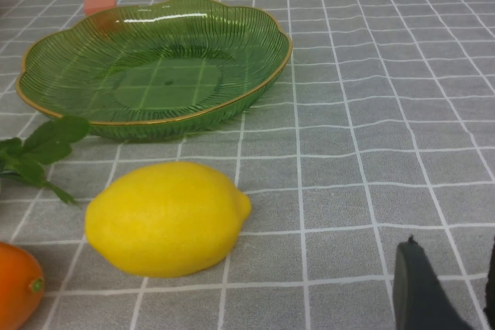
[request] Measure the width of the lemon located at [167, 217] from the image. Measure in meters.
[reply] 0.086
